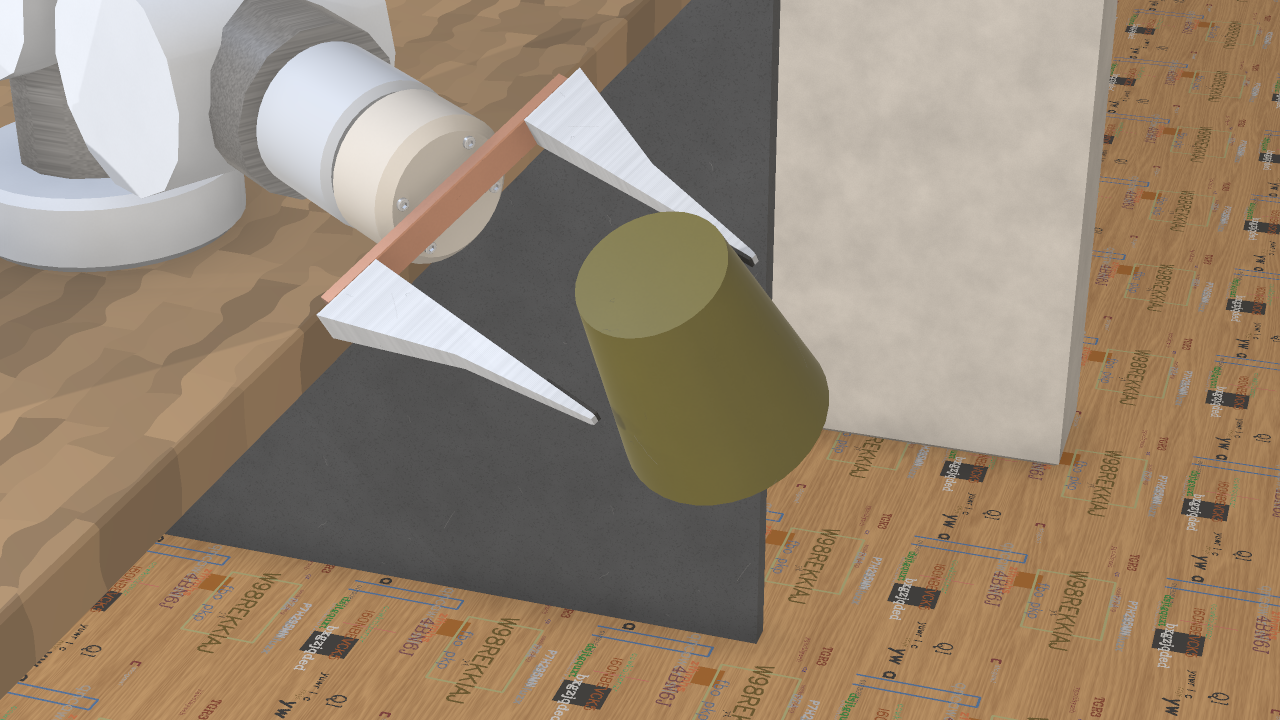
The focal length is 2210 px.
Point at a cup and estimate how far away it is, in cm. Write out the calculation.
Pixel: (697, 362)
Endpoints: (658, 213), (752, 494)
Apparent size = sqrt((752 - 658)^2 + (494 - 213)^2) = 296 px
Real size ≈ 9.9 cm
Depth = focal length * real size / apparent size = 2210 * 9.9 / 296 = 73.9 cm
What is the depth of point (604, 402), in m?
1.750
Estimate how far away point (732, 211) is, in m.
1.639
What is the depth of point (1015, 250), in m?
1.976
